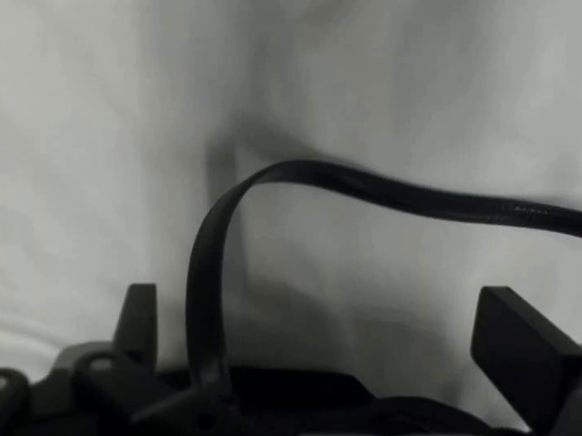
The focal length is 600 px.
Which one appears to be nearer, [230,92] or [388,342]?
[230,92]

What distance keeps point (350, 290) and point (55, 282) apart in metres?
0.163

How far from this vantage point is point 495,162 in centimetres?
32.2

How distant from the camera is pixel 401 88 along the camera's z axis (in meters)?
0.306

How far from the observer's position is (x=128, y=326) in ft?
0.423

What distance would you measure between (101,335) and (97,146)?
0.108 m

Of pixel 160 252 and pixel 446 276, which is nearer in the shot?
pixel 160 252

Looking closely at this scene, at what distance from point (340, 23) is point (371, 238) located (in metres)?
0.112

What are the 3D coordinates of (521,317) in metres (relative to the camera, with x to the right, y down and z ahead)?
(0.052, 0.023, 0.146)

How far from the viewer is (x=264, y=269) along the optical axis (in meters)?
0.327

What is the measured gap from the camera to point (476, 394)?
1.194 feet

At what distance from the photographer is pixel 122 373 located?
0.354ft

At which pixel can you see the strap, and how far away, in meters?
(206, 277), 0.229 meters

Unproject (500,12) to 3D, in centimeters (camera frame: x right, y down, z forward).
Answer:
(9.7, -9.7, 30.1)

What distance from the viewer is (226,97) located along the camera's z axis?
0.974ft

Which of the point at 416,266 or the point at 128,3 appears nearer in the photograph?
the point at 128,3

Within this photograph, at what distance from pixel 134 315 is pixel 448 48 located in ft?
0.746

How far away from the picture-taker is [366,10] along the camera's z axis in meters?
0.293
